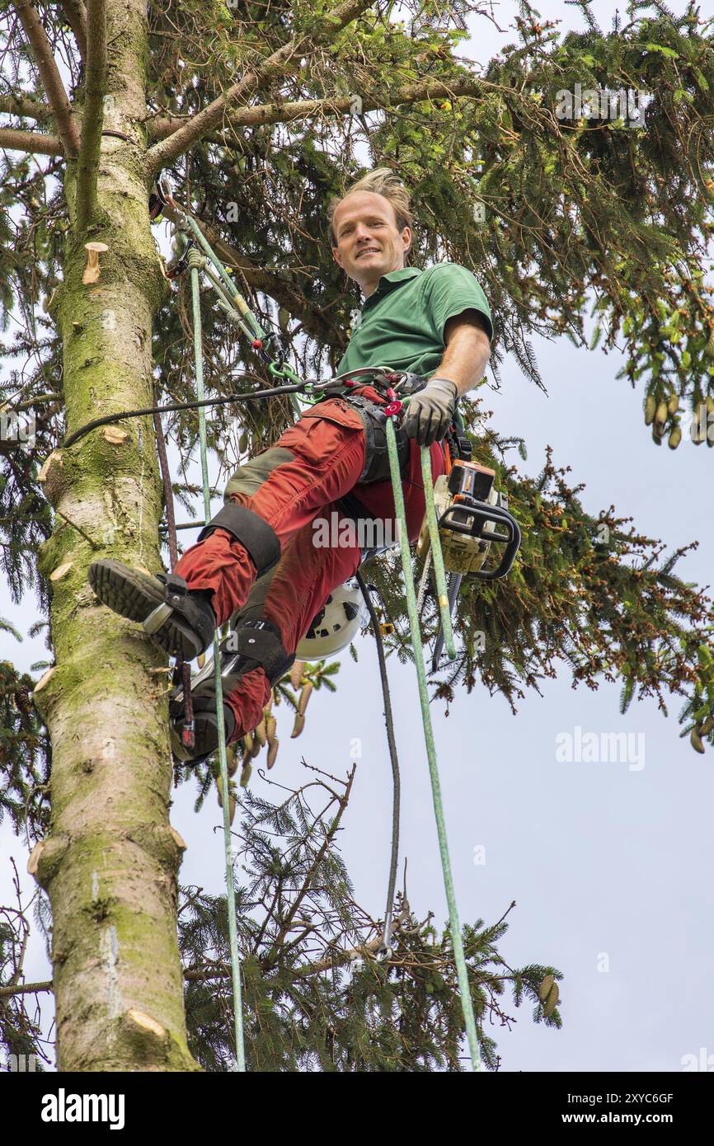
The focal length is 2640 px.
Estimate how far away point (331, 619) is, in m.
8.453
